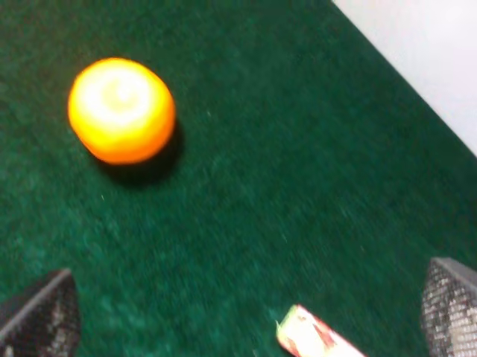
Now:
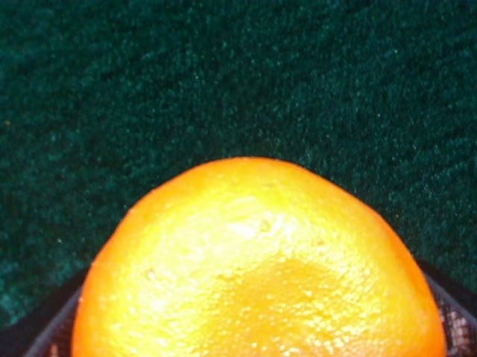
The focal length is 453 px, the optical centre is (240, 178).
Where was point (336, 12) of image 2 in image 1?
[134, 22]
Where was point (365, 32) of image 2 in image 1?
[146, 27]
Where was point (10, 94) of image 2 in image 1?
[23, 74]
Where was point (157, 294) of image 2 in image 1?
[82, 90]
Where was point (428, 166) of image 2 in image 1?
[179, 67]
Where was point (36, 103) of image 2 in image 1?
[33, 75]
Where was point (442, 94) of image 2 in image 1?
[179, 42]
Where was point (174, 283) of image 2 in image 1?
[85, 87]
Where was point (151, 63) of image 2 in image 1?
[71, 53]
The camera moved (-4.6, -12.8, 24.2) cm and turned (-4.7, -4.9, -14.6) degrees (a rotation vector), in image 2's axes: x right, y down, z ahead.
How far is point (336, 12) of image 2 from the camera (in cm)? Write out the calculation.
In image 1: (134, 22)
Lens distortion: small
With the camera's turn undone = (134, 22) rotated by (4.7, 4.9, 14.6) degrees = (219, -36)
Parallax in x = 219 - 336 = -117 px
Pixels from centre = 219 - 240 = -21 px
Depth = (focal length · move right - pixels from centre · move ahead) / parallax = (453 · (-4.6) - (-21) · 24.2) / (-117) = (-2083.8 - (-508.2)) / (-117) = -1575.6 / (-117) = 13.5 cm
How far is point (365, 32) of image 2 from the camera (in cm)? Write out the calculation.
In image 1: (146, 27)
Lens distortion: small
With the camera's turn undone = (146, 27) rotated by (4.7, 4.9, 14.6) degrees = (230, -28)
Parallax in x = 230 - 365 = -135 px
Pixels from centre = 230 - 240 = -10 px
Depth = (focal length · move right - pixels from centre · move ahead) / parallax = (453 · (-4.6) - (-10) · 24.2) / (-135) = (-2083.8 - (-242)) / (-135) = -1841.8 / (-135) = 13.6 cm
